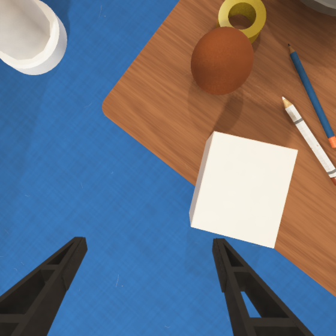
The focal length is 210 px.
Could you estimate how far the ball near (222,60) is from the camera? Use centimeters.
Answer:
20.3cm
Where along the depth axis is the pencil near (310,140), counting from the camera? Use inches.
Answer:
9.8in
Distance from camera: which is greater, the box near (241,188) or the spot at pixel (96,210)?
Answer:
the spot at pixel (96,210)
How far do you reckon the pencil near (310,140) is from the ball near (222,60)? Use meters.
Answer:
0.142m
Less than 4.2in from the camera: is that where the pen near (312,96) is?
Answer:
no
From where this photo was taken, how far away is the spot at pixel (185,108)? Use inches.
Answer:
10.6in
